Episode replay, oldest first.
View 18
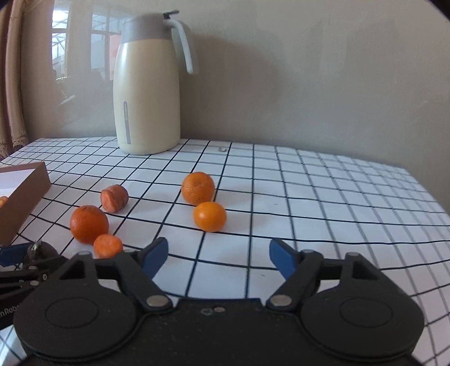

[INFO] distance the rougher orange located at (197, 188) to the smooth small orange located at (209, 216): 4.5 cm
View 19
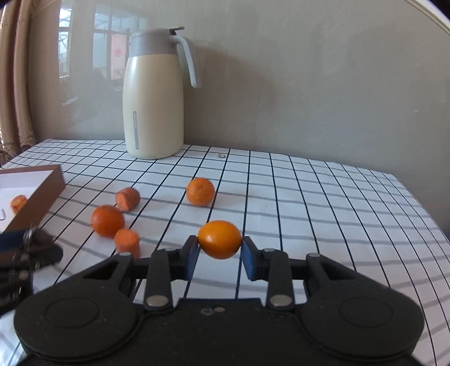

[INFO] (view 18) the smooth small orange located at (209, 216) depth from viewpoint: 20.5 cm
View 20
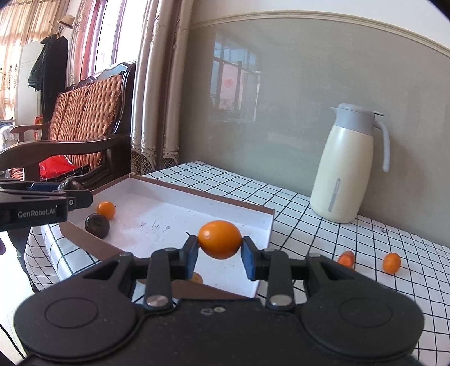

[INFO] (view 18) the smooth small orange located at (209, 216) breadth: 3.5 cm
